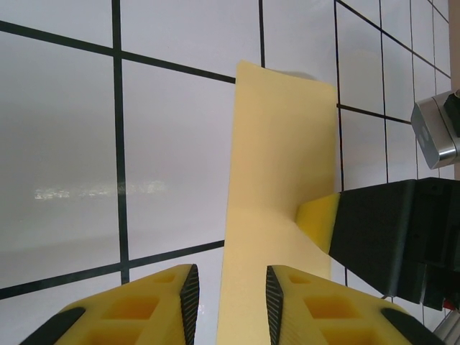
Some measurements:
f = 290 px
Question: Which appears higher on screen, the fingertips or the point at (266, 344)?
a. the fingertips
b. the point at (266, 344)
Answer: a

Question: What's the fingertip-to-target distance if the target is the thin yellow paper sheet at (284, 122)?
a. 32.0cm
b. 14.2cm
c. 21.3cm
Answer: b

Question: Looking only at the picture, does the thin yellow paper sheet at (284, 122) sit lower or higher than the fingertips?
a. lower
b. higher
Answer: b

